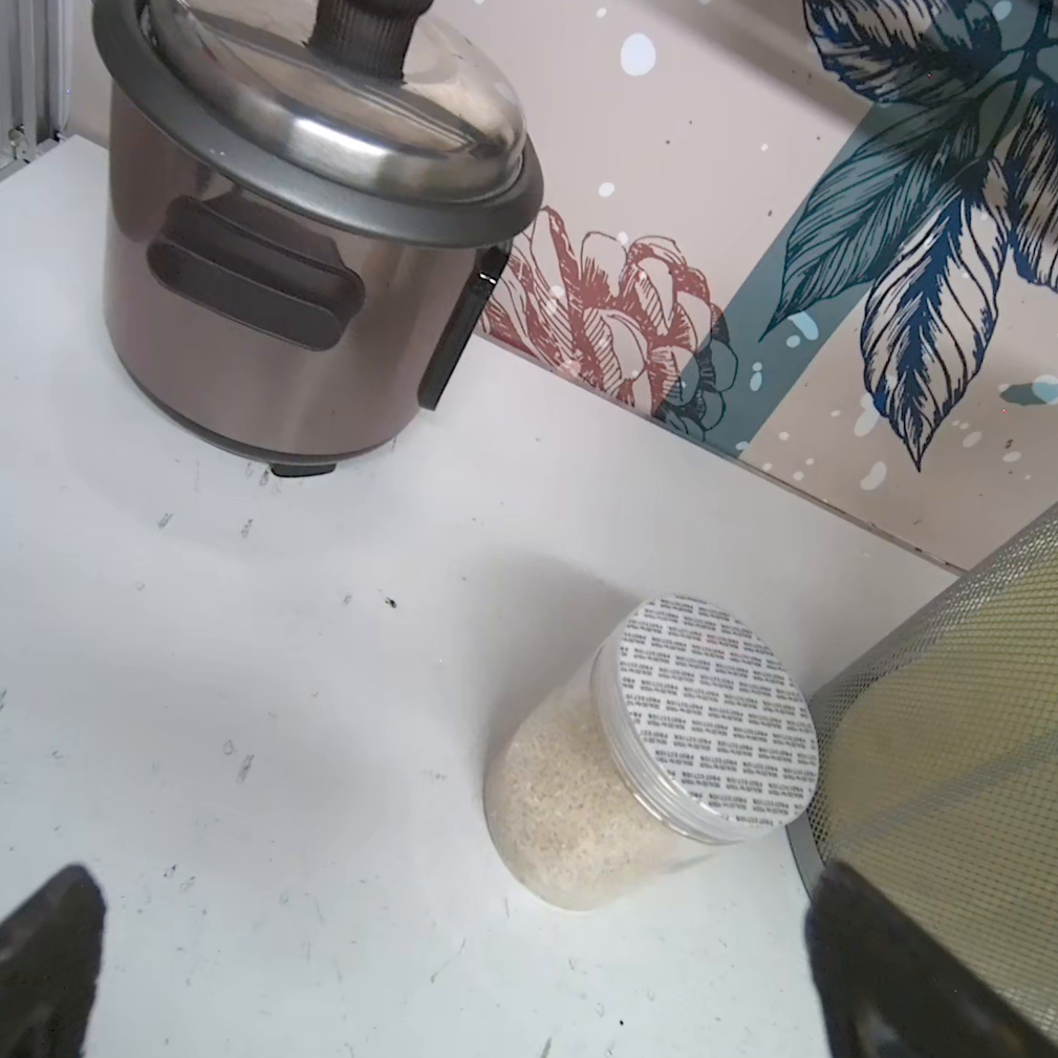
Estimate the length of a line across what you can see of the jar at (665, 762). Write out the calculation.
Actual size ~ 13.9 cm
Endpoints: (535, 891), (774, 656)
Size in pixels = sqrt((774 - 535)**2 + (891 - 656)**2) = 335 px
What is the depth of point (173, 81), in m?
0.258
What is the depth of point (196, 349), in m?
0.323
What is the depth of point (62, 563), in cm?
32.2
